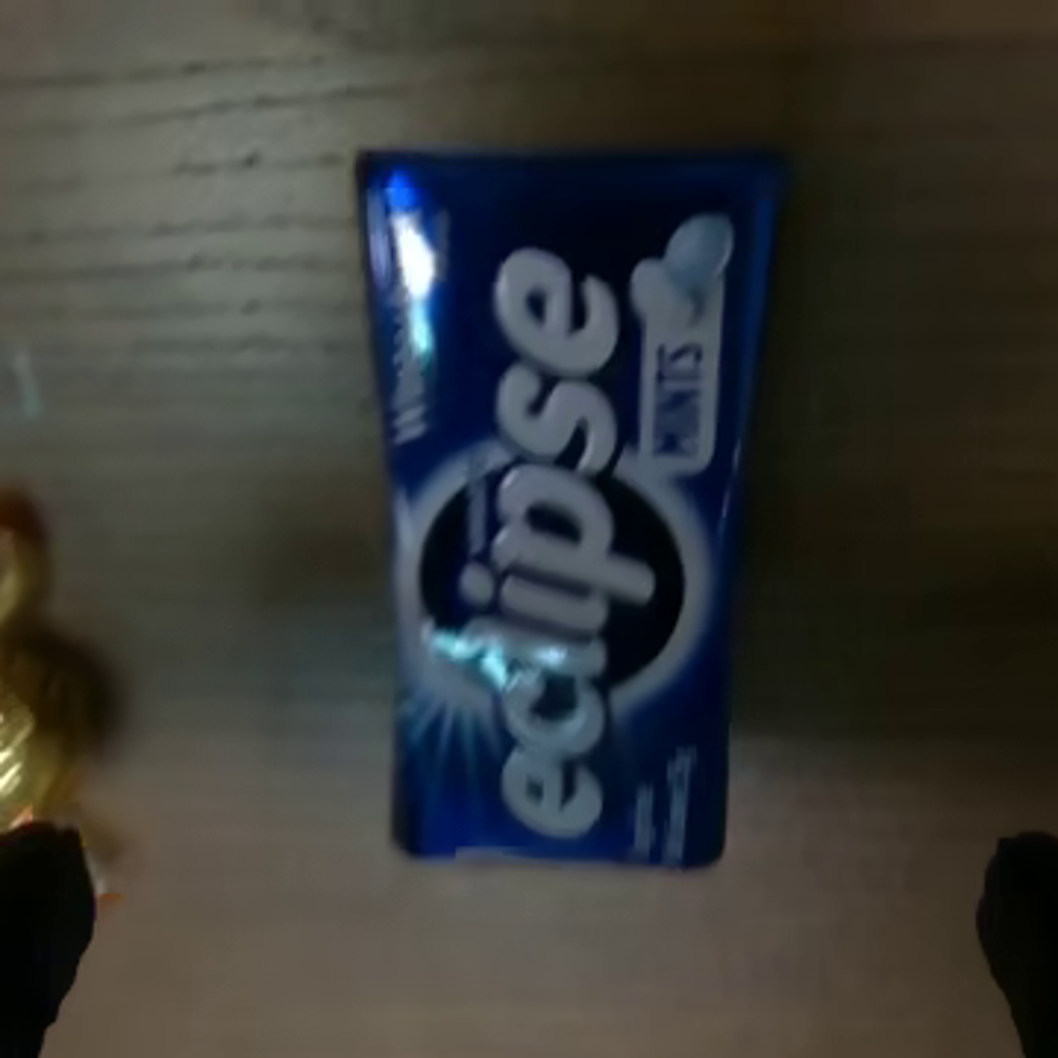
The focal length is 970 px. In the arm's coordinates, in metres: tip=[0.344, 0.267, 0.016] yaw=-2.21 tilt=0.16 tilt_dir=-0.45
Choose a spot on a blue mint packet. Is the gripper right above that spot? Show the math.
Blue mint packet: pixel (565, 501)
Spot straight below the gripper: (547, 833)
Offset right in the picture ~ 0.001 m
Offset up in the picture ~ 0.036 m
Picture right, in the arm's axes = (cos(yaw), sin(yaw)) = (cos(-2.21), sin(-2.21)) = (-0.597, -0.803)
Picture up, in the arm's axes = (-sin(yaw), cos(yaw)) = (0.803, -0.597)
Move = offset right * picture right + offset up * picture up = 0.001 * (-0.597, -0.803) + 0.036 * (0.803, -0.597) = (0.028, -0.022) m
Target = tip + move = (0.344, 0.267) + (0.028, -0.022) = (0.372, 0.245) m
Length of the move = sqrt(0.028**2 + (-0.022)**2) = 0.036 m
Lined up (within 0.02 m)? 0.036 >= 0.02, so no
